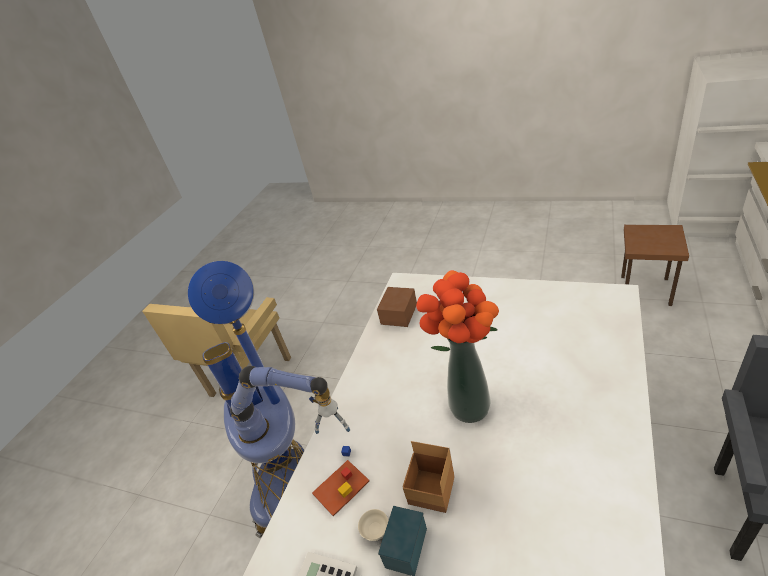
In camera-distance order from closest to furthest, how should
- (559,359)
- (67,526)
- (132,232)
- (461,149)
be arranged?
(559,359) < (67,526) < (461,149) < (132,232)

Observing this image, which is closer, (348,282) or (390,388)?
(390,388)

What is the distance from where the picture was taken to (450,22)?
4.46 meters

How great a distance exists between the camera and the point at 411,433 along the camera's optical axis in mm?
2387

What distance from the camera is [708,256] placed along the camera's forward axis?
13.503 feet

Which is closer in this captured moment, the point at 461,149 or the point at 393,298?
the point at 393,298

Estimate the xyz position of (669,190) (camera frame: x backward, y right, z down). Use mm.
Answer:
(-4769, 2796, -955)

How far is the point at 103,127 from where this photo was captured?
5971 mm

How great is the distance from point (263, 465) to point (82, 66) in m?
5.33

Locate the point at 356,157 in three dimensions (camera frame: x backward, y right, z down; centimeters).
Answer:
(-568.0, -32.1, -152.2)

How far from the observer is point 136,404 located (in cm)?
400.3

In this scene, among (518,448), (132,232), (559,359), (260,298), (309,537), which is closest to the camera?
(309,537)

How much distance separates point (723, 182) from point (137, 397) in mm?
5153

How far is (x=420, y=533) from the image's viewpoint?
75.59 inches

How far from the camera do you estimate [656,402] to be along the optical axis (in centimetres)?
313.5

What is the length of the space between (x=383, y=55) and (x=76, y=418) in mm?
4303

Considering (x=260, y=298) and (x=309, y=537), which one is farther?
(x=260, y=298)

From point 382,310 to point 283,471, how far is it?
1.14m

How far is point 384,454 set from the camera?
2.32m

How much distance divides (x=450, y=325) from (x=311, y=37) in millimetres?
4145

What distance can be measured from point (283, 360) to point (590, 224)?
10.514 ft

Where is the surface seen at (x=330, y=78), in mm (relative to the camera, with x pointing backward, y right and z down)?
(-5167, -568, -2222)

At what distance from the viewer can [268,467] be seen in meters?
2.94
